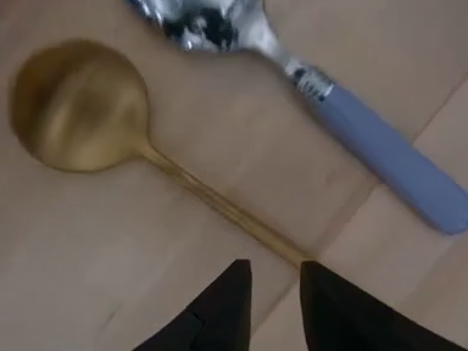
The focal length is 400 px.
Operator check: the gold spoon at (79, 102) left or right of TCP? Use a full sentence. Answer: The lateral correction needed for the gold spoon at (79, 102) is to the left.
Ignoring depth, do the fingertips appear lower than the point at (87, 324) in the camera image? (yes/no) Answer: No.
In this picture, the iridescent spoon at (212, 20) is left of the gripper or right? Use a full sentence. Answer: Compared with the jaws, the iridescent spoon at (212, 20) is off to the left.
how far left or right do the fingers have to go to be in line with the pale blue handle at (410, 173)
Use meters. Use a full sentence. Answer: The side-to-side move that centers the gripper on the pale blue handle at (410, 173) is 0.055 m right.
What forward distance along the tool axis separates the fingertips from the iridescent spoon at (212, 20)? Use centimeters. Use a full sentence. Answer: The forward offset of the iridescent spoon at (212, 20) from the gripper's fingertips along the gripper's axis is 4.0 cm.
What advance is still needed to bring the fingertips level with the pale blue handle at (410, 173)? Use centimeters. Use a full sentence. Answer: Ignoring sideways offset, the pale blue handle at (410, 173) is ahead of the fingertips along the approach axis by 5.4 cm.
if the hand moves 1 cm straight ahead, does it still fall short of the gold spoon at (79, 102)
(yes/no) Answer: yes
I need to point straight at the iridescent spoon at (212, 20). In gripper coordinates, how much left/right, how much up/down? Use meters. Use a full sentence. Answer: The alignment correction needed for the iridescent spoon at (212, 20) in the tool frame is 0.020 m left and 0.070 m up.
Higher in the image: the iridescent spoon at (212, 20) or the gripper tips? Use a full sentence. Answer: In the image, the iridescent spoon at (212, 20) appears higher than the gripper tips.
